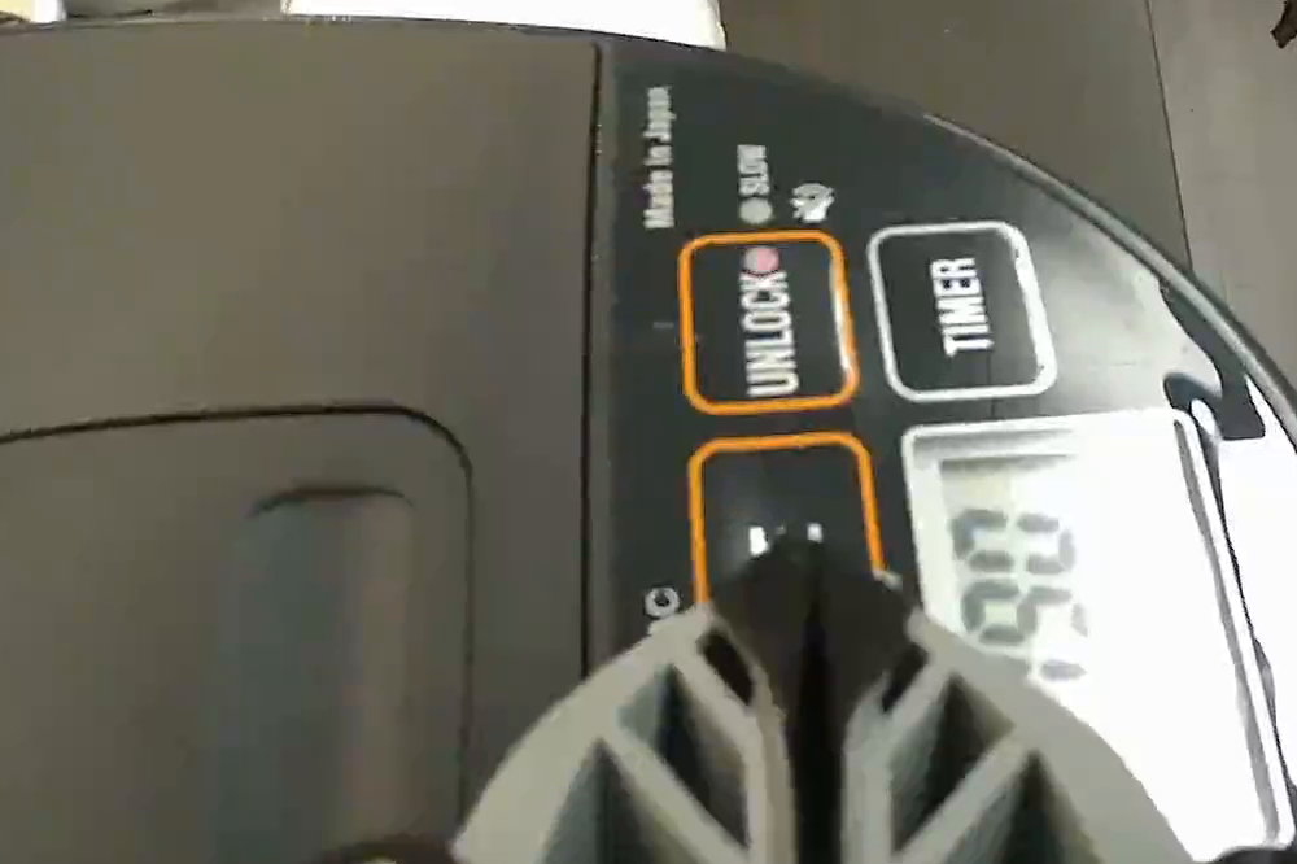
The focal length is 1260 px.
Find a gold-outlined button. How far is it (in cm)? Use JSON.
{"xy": [782, 491], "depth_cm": 12.4}
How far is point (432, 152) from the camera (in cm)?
14.8
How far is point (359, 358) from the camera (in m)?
0.130
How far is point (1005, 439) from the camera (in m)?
0.129
